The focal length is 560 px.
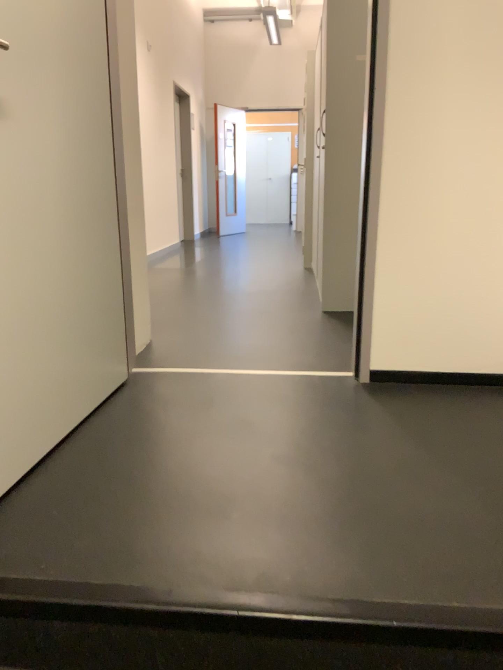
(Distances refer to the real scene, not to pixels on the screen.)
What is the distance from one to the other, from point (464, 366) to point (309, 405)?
0.65 metres

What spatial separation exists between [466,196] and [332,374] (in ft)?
2.69

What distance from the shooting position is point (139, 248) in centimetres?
251

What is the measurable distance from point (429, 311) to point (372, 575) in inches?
47.9

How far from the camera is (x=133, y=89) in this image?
2.45 meters

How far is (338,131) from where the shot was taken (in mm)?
3273

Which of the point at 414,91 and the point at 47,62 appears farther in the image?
the point at 414,91

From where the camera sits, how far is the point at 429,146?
1.94 m

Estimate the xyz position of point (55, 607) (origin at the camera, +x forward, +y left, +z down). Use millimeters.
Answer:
(1045, 364, 521)

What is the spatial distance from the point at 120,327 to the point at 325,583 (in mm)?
1359

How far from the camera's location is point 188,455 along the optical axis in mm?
1562

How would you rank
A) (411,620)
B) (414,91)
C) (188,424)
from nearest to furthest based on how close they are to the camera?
(411,620)
(188,424)
(414,91)

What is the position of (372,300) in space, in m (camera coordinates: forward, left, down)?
(2.08, -0.45, -0.10)

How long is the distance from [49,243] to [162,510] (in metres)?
0.77

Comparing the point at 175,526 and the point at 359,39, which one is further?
the point at 359,39

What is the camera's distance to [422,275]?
2045 mm

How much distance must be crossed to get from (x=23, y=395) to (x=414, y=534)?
0.99 meters

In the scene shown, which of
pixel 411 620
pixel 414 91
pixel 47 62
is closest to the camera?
pixel 411 620

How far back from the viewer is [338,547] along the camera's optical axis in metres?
1.15

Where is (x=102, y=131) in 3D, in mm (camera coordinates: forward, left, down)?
(1905, 503, -669)

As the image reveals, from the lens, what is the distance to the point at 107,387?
78.3 inches

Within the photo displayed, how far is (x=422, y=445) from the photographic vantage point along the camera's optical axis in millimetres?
1618

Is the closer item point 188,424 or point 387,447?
point 387,447
